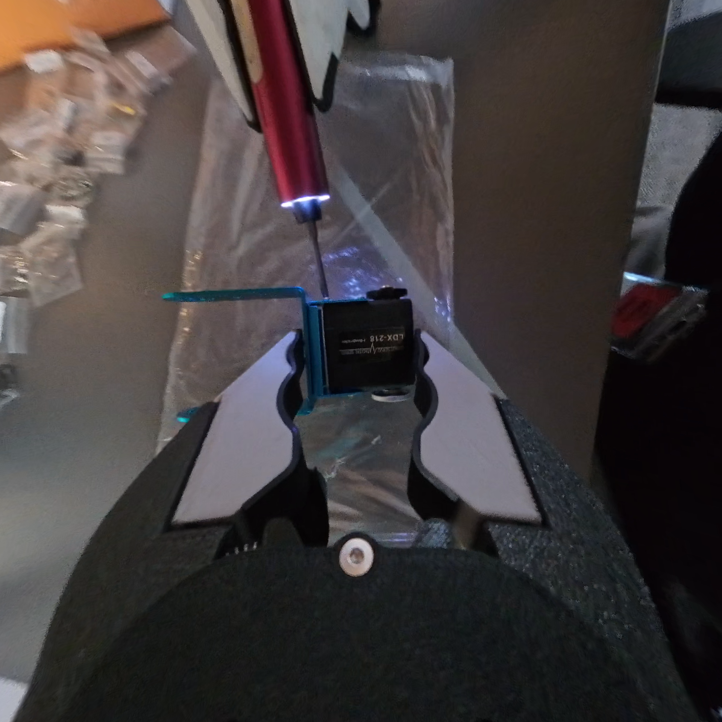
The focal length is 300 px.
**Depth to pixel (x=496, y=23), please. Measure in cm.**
Its depth is about 18.9 cm.

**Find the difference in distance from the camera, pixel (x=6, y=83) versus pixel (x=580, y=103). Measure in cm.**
10.5 cm.

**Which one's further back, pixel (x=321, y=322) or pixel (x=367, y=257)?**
The farther one is pixel (x=367, y=257).

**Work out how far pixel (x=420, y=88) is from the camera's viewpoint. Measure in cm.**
Estimated at 19.2 cm.

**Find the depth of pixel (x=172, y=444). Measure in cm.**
The depth is 7.7 cm.

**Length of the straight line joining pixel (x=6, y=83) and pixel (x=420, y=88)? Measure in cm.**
Straight line: 37.9 cm.

